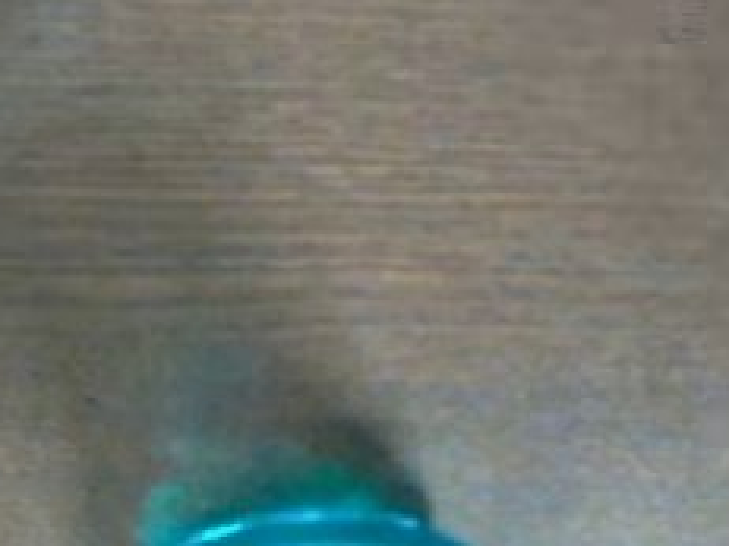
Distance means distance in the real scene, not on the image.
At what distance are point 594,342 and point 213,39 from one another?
119 millimetres

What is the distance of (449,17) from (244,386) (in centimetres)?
10.3

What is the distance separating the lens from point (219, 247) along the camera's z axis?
0.246 m

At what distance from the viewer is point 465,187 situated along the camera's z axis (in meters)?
0.253

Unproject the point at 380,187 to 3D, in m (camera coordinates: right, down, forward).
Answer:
(0.003, -0.021, 0.251)

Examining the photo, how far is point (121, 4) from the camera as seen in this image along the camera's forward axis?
0.814 feet

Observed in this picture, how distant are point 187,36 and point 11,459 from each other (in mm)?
110

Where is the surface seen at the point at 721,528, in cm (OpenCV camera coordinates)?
(8.6, 6.2, 25.3)

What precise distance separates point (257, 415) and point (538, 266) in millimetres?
77

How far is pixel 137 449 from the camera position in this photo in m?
0.240

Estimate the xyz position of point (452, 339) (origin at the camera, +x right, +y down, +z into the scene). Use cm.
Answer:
(2.1, 1.6, 25.0)

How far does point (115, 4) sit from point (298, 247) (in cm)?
7.4

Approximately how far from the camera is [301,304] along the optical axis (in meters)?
0.247

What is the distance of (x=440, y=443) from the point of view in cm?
24.7

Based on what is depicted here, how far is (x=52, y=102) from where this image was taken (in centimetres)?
24.4

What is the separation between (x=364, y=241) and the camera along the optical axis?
0.249 meters

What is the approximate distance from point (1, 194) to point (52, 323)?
0.110ft

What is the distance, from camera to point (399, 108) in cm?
25.3
